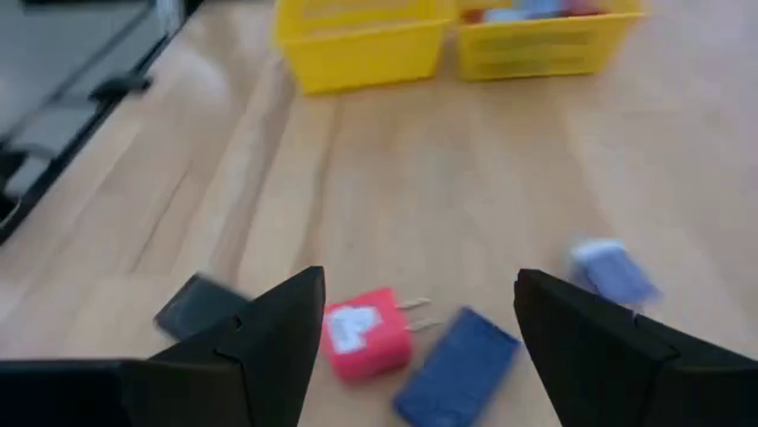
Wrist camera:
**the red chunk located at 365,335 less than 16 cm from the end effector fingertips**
yes

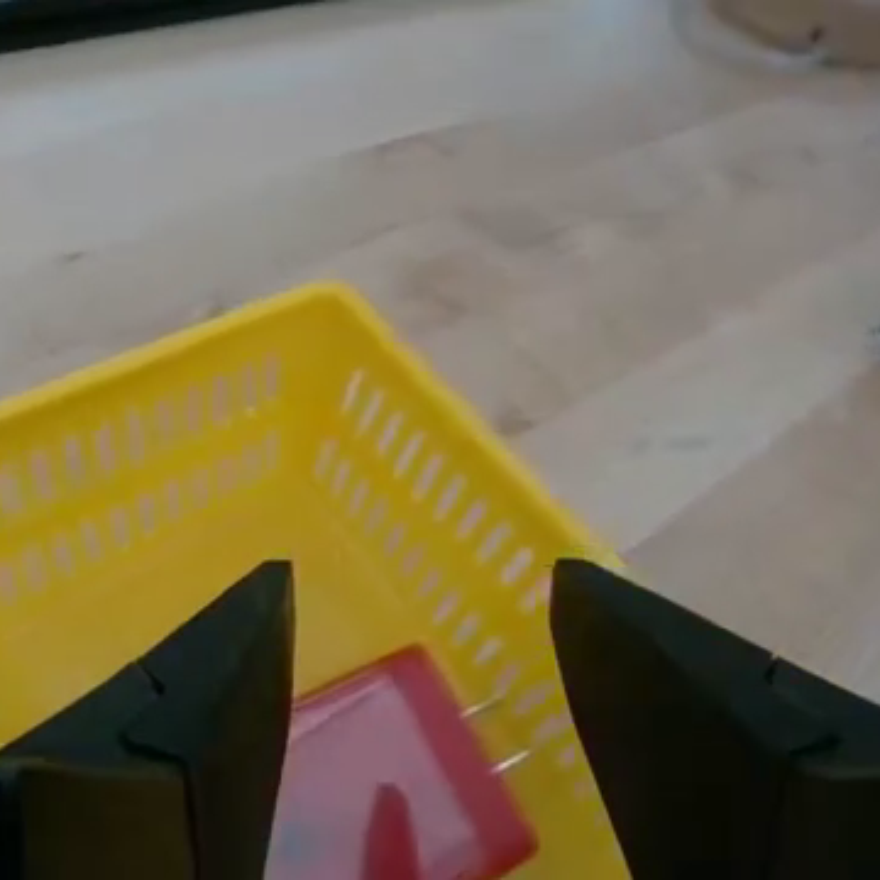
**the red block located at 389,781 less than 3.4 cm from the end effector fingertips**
no

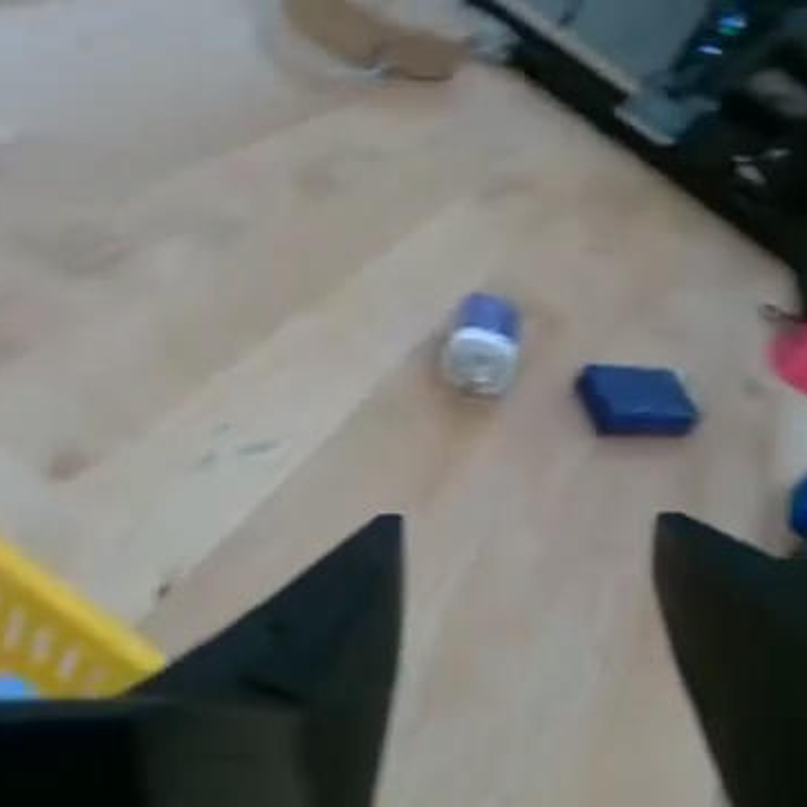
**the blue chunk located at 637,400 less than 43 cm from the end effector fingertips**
yes

